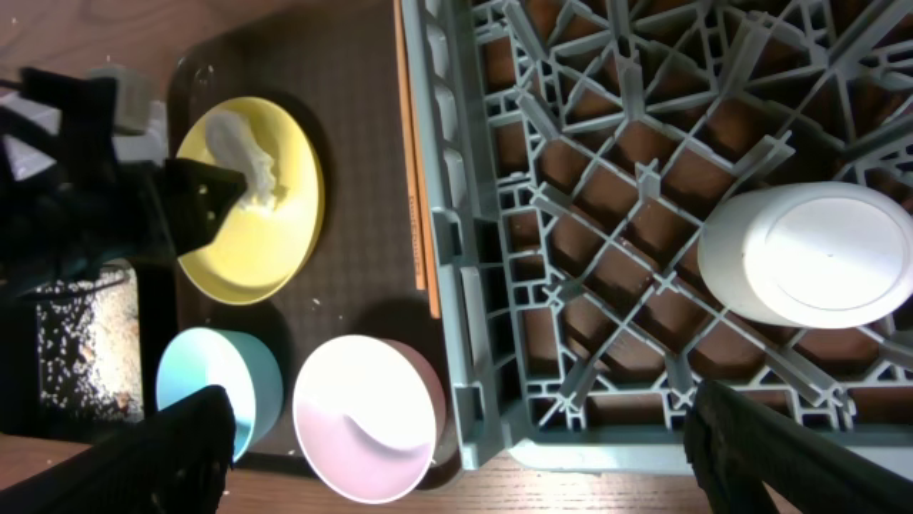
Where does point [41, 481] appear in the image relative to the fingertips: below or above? Point [41, 481] appears below the fingertips in the image.
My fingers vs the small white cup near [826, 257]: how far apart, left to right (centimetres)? I need to move sideways to line up with the small white cup near [826, 257], and the move is 14 centimetres right.
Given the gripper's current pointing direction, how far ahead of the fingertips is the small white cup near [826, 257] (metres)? The axial distance from the jaws to the small white cup near [826, 257] is 0.09 metres.
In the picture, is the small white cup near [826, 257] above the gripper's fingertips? Yes.
